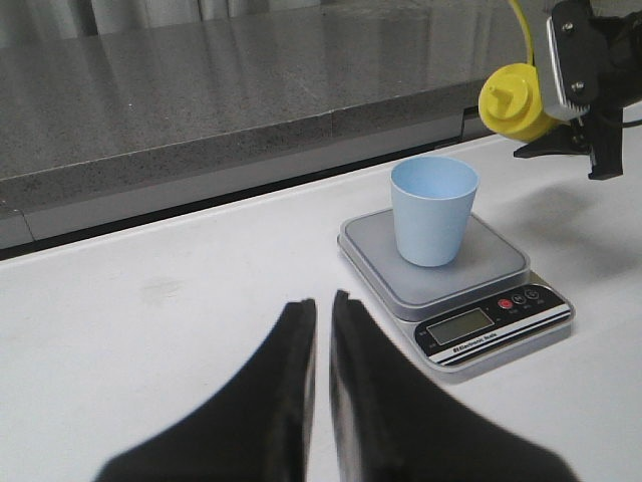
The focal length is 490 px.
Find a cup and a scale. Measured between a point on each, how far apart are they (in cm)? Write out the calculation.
Cup: pixel (433, 186), depth ~ 45.8 cm
Scale: pixel (471, 310), depth ~ 42.8 cm
Offset across the image ~ 11.3 cm
Depth offset = 45.8 - 42.8 = 3.0 cm
Straight-line distance = sqrt(offset across the image**2 + depth offset**2) = sqrt(11.3**2 + 3.0**2) = 11.7 cm
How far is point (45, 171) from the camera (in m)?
0.527
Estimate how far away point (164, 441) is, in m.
0.064
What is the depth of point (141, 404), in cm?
39.3
